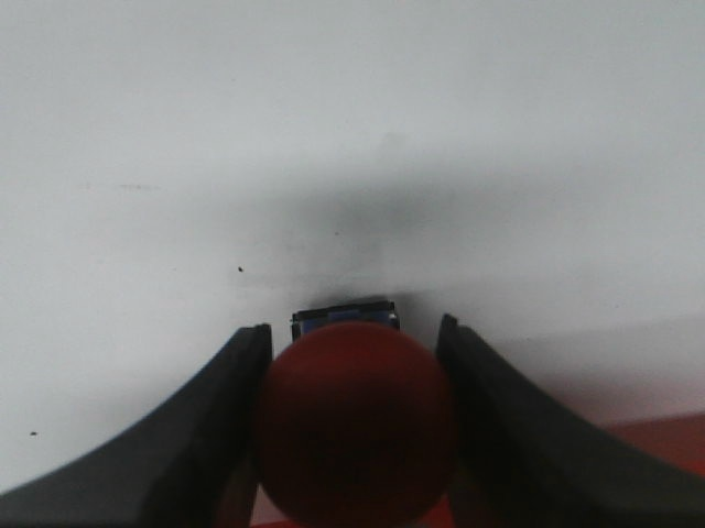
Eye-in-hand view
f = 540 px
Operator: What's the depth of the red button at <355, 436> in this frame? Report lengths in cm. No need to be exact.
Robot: 9
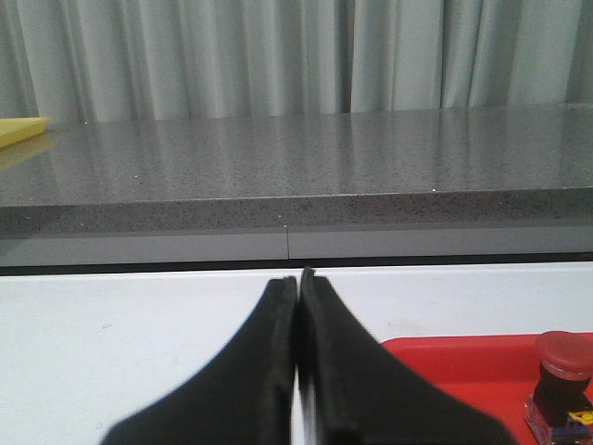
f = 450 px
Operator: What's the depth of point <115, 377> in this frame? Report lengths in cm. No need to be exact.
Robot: 41
